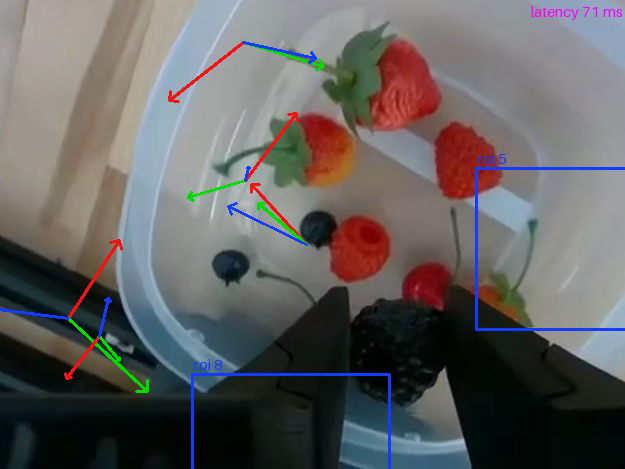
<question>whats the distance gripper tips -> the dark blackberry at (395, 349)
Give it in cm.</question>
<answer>2.2 cm</answer>
